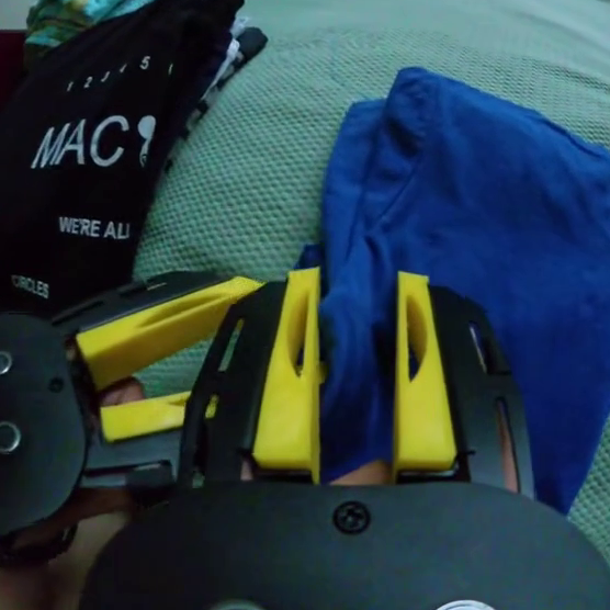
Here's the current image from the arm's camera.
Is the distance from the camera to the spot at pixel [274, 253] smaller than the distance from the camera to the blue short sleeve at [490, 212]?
No.
